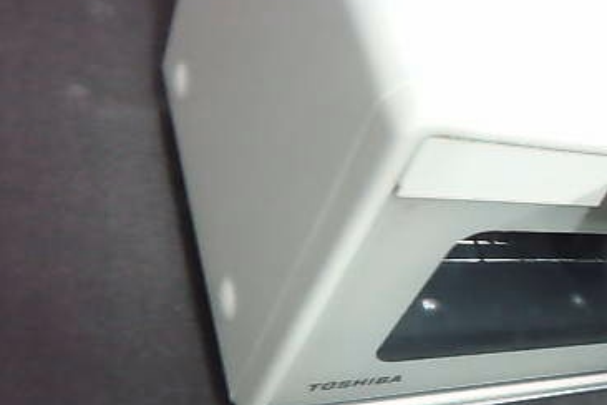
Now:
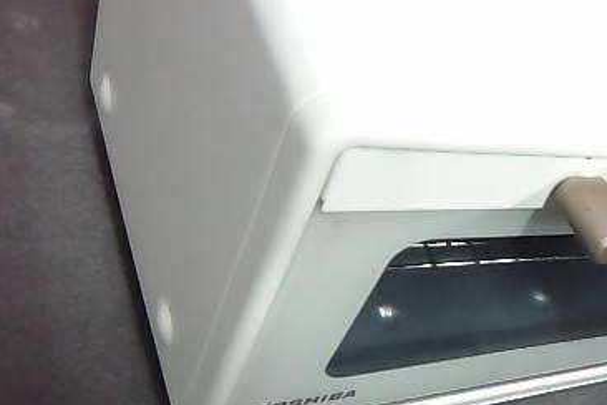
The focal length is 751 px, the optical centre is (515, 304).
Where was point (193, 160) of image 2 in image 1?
[268, 145]
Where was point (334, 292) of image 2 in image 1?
[395, 277]
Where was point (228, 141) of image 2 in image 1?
[307, 128]
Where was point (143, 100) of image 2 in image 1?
[217, 87]
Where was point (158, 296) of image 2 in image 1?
[222, 274]
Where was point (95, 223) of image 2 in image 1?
[157, 204]
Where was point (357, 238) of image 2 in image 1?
[424, 224]
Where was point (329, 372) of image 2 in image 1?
[379, 356]
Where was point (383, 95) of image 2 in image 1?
[463, 89]
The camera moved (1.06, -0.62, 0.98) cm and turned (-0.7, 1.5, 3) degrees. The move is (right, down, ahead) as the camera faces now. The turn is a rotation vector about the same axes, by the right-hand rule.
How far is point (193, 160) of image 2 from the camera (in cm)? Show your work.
Match in image 1: (268, 145)
Lens distortion: small
Without the rotation = (268, 145) rotated by (0.7, -1.5, -3) degrees = (237, 148)
Shift in x = 237 - 193 = 44 px
Pixels from centre = 237 - 515 = -278 px
Depth = (focal length * move right - pixels from centre * move ahead) / shift = (751 * 1.06 - (-278) * 0.98) / 44 = (796.06 - (-272.44)) / 44 = 1068.5 / 44 = 24.3 cm
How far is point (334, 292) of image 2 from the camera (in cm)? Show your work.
Match in image 1: (395, 277)
Lens distortion: small
Without the rotation = (395, 277) rotated by (0.7, -1.5, -3) degrees = (373, 275)
Shift in x = 373 - 334 = 39 px
Pixels from centre = 373 - 515 = -142 px
Depth = (focal length * move right - pixels from centre * move ahead) / shift = (751 * 1.06 - (-142) * 0.98) / 39 = (796.06 - (-139.16)) / 39 = 935.22 / 39 = 24.0 cm
